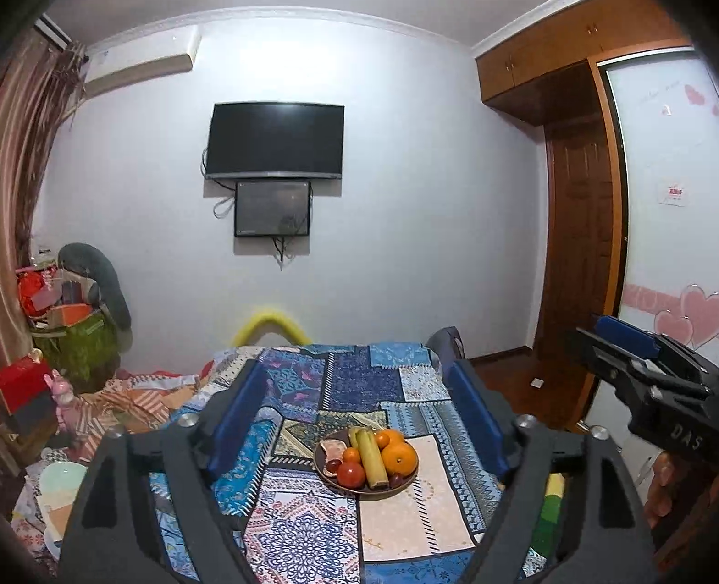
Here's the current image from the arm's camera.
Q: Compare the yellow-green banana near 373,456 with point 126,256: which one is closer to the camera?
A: The yellow-green banana near 373,456
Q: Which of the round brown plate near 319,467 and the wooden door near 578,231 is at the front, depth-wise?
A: The round brown plate
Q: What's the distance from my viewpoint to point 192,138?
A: 1166 millimeters
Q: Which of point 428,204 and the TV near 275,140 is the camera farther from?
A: Point 428,204
